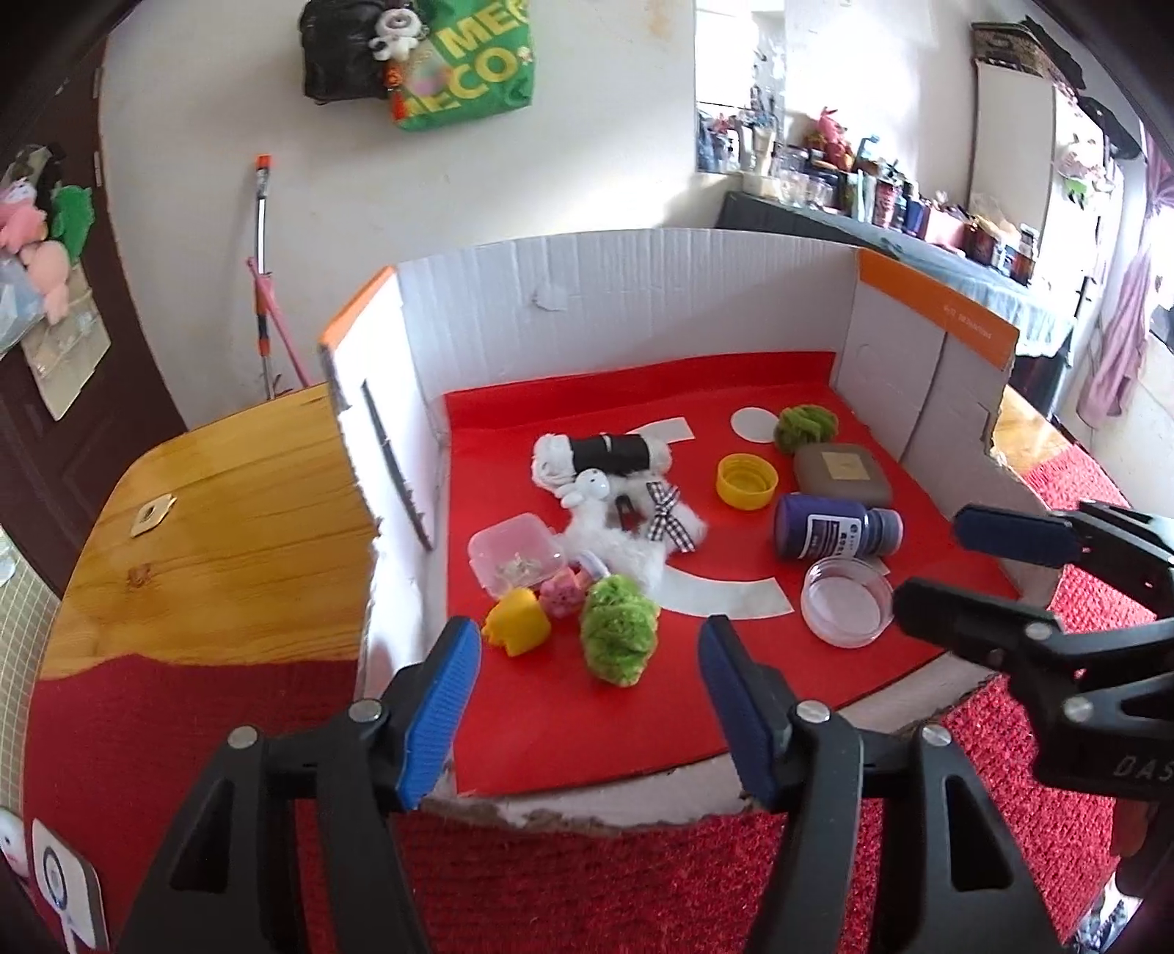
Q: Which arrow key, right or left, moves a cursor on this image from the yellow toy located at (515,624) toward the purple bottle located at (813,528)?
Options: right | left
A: right
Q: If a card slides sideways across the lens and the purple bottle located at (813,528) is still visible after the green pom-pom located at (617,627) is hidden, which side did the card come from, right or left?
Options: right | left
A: left
